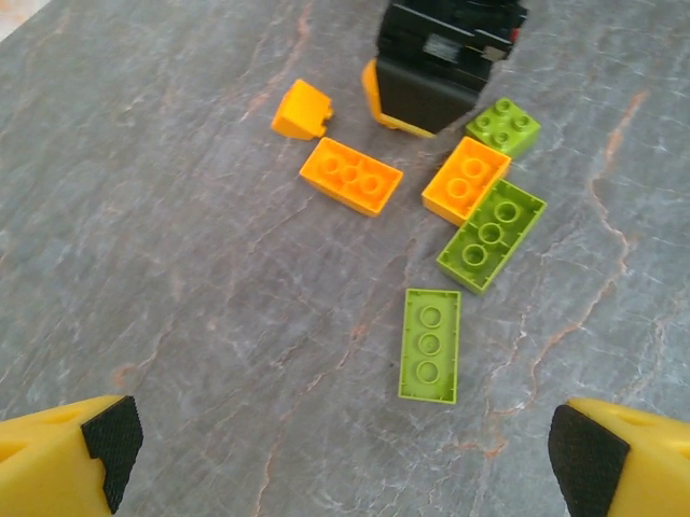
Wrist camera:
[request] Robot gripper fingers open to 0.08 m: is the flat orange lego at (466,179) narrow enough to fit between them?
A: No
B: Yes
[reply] B
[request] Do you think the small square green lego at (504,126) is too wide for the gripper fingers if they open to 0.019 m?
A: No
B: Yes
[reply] B
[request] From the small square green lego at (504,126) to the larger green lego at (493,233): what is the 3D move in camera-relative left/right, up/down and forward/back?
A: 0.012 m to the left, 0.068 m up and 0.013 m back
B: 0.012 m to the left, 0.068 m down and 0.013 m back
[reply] B
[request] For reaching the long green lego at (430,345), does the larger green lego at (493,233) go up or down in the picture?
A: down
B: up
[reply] A
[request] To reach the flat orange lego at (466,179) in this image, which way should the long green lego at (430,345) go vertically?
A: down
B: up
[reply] B
